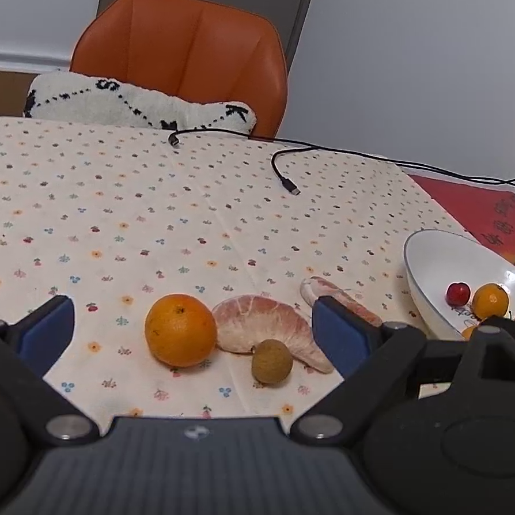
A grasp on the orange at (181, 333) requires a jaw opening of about 4 centimetres.
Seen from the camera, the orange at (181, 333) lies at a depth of 23 centimetres.
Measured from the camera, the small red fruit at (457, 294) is 34 centimetres away.
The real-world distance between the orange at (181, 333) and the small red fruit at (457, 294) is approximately 27 centimetres.
